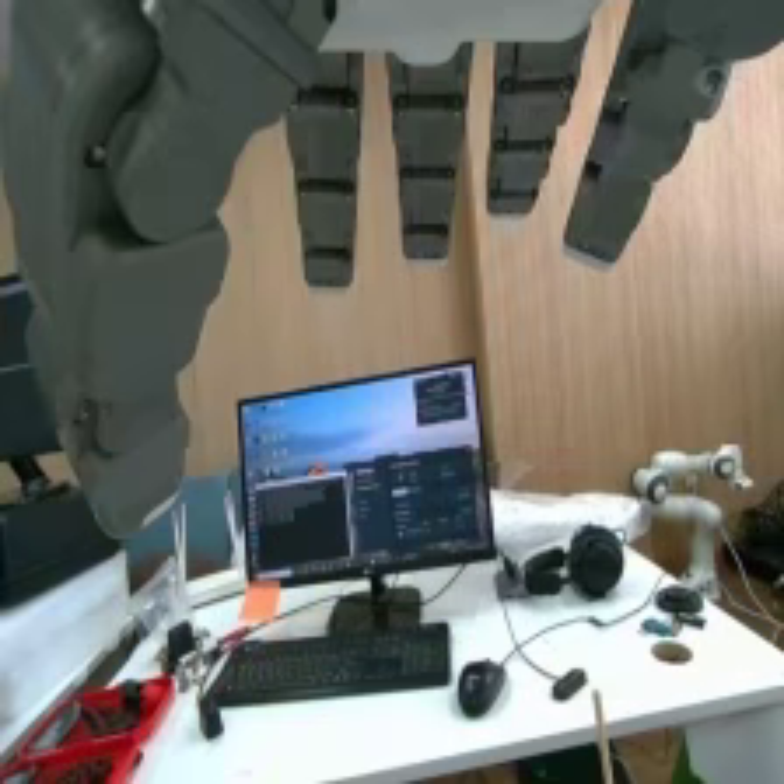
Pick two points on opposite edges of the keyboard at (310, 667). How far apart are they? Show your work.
Physical size: about 43.5 cm
Edge pixels: (217, 676), (450, 654)
Apparent size = sqrt((450 - 217)^2 + (676 - 654)^2) = 234 px
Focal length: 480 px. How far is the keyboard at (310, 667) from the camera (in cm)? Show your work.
Depth = focal length * physical size / apparent size = 480 * 43.5 / 234 = 89.2 cm
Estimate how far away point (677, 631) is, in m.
0.832
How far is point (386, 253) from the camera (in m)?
2.767
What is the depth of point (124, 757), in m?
0.712
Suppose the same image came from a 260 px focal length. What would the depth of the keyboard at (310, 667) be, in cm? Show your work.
Depth = focal length * physical size / apparent size = 260 * 43.5 / 234 = 48.3 cm
